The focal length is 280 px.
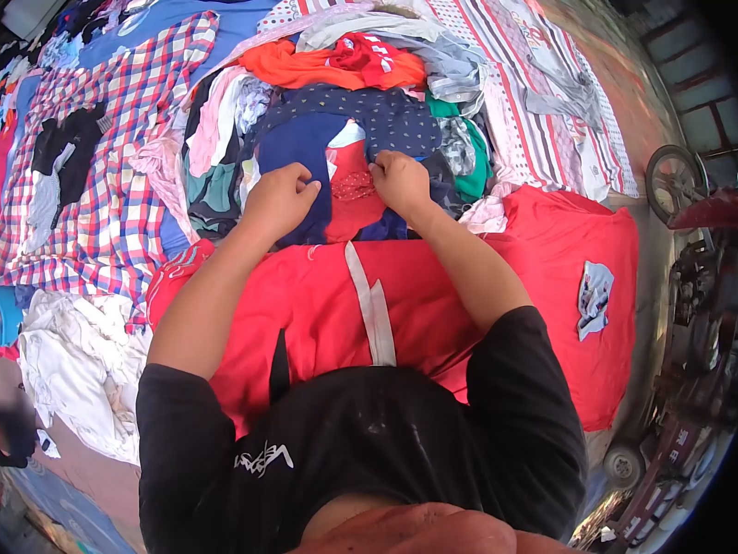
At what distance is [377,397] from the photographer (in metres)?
0.348

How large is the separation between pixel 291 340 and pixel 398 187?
0.297 m

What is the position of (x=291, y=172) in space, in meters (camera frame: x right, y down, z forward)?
(-0.104, -0.142, 0.357)

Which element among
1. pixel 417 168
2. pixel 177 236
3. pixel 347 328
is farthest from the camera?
pixel 177 236

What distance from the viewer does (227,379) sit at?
366 millimetres

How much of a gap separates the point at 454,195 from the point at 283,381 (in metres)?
0.622

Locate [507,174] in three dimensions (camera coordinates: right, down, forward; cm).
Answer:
(46.8, -32.5, 81.1)

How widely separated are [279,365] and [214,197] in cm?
53.0

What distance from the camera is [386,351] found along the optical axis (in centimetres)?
47.8

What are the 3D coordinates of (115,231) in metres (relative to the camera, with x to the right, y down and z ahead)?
(-0.865, -0.149, 0.674)

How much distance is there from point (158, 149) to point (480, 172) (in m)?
1.017

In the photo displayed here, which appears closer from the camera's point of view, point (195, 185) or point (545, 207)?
point (195, 185)

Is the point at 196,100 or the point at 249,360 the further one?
the point at 196,100

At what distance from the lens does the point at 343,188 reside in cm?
59.6

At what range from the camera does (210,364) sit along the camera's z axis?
31.1cm

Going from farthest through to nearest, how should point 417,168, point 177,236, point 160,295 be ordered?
point 177,236 > point 417,168 > point 160,295

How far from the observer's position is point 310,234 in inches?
24.16

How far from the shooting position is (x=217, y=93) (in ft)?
2.047

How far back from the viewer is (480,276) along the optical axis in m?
0.379

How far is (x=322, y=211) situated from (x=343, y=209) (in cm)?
4.7

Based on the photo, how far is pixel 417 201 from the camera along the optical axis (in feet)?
1.380

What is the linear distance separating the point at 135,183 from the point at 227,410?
85.1cm

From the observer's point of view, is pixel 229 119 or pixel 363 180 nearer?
pixel 363 180
